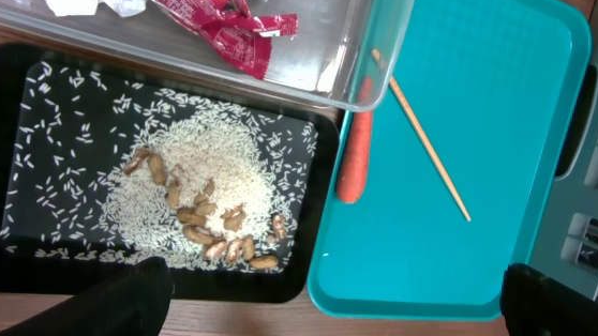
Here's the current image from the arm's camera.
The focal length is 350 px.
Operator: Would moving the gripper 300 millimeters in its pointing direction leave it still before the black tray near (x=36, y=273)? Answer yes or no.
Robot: no
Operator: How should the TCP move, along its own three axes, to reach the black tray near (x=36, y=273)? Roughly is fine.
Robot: 10 inches to the left, 6 inches down and 6 inches forward
